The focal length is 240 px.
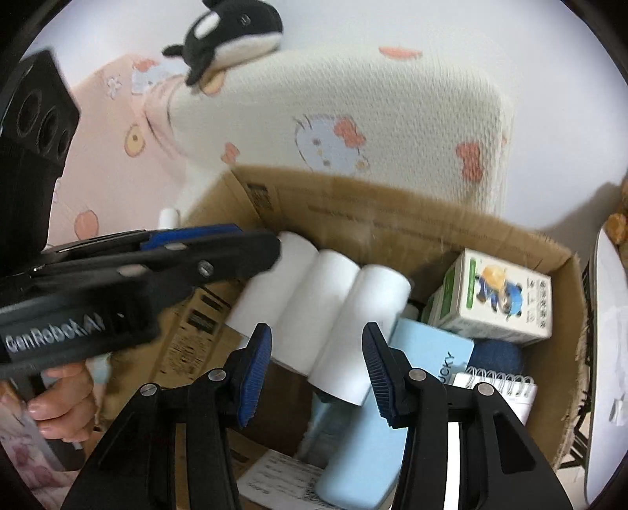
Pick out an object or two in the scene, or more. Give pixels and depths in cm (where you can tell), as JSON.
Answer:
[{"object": "pillow", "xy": [353, 117], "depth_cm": 26.0}, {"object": "open cardboard box", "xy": [353, 195], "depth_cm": 16.3}, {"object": "pale blue case", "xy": [431, 345], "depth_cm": 13.6}, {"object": "plush orca", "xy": [232, 35]}, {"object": "spiral notebook", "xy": [499, 386]}]

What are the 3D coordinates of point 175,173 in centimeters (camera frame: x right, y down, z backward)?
(-31.2, -20.2, -44.5)

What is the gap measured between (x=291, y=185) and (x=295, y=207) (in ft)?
0.073

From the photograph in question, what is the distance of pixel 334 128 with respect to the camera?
0.932 ft

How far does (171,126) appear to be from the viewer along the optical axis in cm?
34.5

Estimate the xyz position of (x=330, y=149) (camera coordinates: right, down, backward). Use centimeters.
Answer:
(2.2, -16.4, -31.9)

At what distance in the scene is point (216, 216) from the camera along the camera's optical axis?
0.609 feet

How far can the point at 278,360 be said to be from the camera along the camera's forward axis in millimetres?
167

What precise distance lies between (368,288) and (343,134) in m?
0.222

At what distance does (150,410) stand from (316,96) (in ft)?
1.071

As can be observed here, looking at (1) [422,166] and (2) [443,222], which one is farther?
(1) [422,166]

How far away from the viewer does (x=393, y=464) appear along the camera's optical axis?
11.3 centimetres

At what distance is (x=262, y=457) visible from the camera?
0.529 feet

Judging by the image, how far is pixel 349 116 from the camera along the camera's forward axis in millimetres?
262

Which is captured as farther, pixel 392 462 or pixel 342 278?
pixel 342 278

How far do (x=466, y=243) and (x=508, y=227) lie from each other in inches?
1.36

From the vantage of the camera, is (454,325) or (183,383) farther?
(183,383)

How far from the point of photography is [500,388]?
0.102 meters
